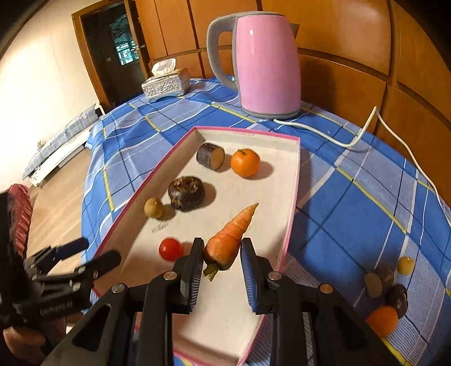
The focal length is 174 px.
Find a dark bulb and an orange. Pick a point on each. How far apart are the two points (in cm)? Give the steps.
Dark bulb: pixel (186, 193), depth ~ 20.3 cm
Orange: pixel (245, 162), depth ~ 21.3 cm
Difference across the image ~ 8.1 cm
Depth difference = 21.3 - 20.3 = 1.0 cm
Straight-line distance = sqrt(difference across the image**2 + depth difference**2) = sqrt(8.1**2 + 1.0**2) = 8.2 cm
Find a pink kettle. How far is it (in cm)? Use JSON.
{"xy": [268, 70], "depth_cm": 25.6}
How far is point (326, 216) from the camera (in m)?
0.185
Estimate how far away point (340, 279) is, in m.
0.138
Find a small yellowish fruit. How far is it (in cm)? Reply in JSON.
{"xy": [154, 207], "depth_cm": 19.7}
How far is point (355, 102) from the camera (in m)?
0.282
